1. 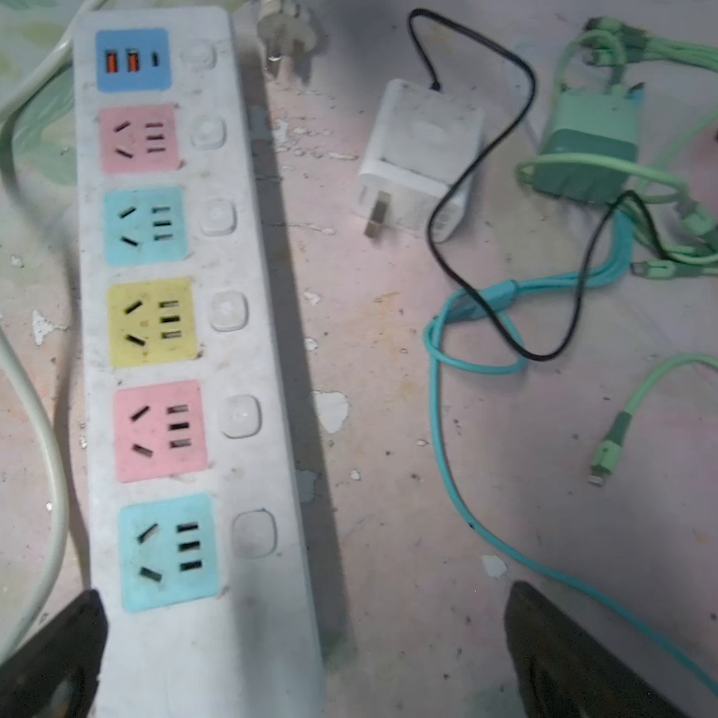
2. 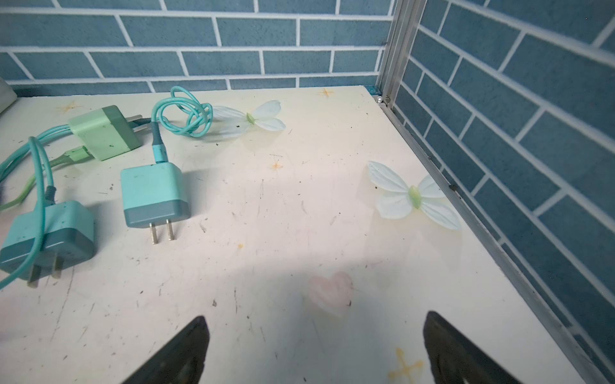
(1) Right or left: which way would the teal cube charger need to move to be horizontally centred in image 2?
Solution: right
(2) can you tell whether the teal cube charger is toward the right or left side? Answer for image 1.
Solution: right
